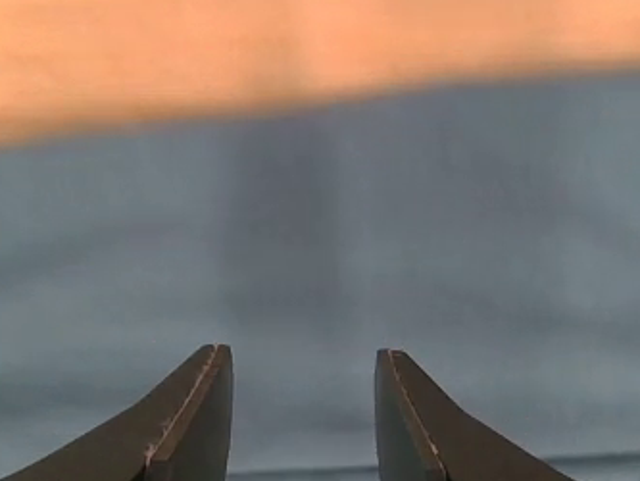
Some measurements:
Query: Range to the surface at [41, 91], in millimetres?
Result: Depth: 226 millimetres.
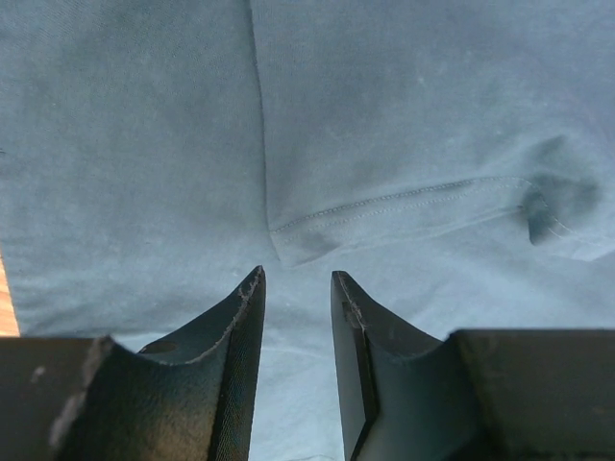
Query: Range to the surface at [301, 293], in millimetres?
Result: Depth: 189 millimetres.
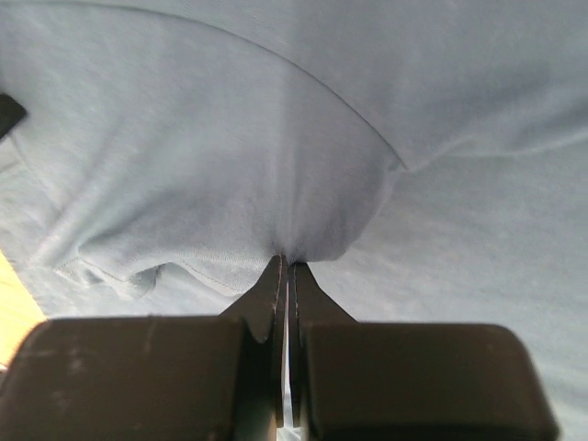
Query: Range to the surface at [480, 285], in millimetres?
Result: Depth: 152 millimetres.
